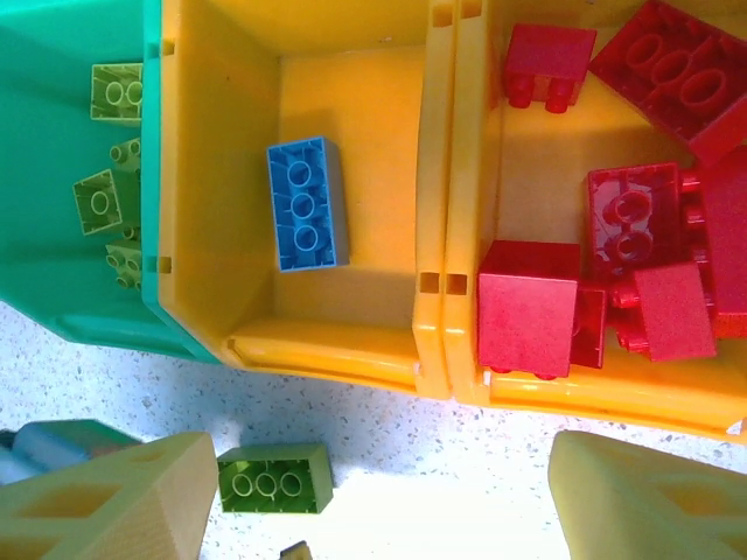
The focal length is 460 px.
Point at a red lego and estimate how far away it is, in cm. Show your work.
Location: (549, 57)
Endpoints: (543, 100), (553, 27)
Apparent size = √((553 - 543)² + (100 - 27)²) = 74 px
True size ≈ 2.9 cm
Depth = focal length · true size / apparent size = 460 · 2.9 / 74 = 18.0 cm
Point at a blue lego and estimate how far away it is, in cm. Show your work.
Location: (305, 166)
Endpoints: (302, 140), (314, 268)
Apparent size = √((314 - 302)² + (268 - 140)²) = 129 px
True size ≈ 6.4 cm
Depth = focal length · true size / apparent size = 460 · 6.4 / 129 = 22.8 cm
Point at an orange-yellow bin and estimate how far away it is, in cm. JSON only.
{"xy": [263, 72], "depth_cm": 23.5}
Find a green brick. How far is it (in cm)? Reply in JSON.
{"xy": [263, 478], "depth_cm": 25.5}
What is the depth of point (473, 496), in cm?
23.6
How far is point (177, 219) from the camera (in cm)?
18.9
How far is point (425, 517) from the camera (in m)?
0.245
